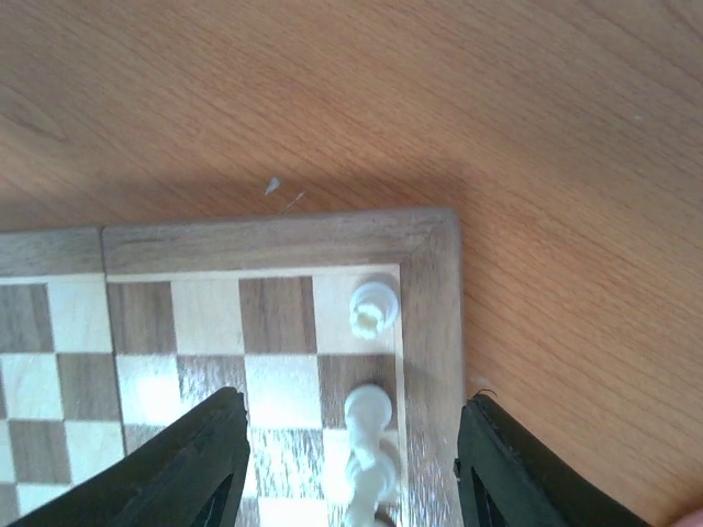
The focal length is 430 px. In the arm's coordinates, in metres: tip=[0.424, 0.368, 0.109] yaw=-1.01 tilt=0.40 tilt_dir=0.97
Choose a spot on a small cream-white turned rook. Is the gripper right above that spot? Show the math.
Small cream-white turned rook: pixel (375, 304)
Where the gripper would land: (387, 338)
Offset right in the image ≈ -0.005 m
Offset up in the image ≈ 0.013 m
Image right, in the arm's axes = (cos(yaw), sin(yaw)) = (cos(-1.01), sin(-1.01)) = (0.532, -0.847)
Image up, in the arm's axes = (-sin(yaw), cos(yaw)) = (0.847, 0.532)
Move = offset right × image right + offset up × image up = -0.005 × (0.532, -0.847) + 0.013 × (0.847, 0.532) = (0.008, 0.011) m
Target = tip + move = (0.424, 0.368) + (0.008, 0.011) = (0.432, 0.379) m
Length of the move = √(0.008² + 0.011²) = 0.014 m
Lined up (within 0.02 m)? 0.014 < 0.02, so yes
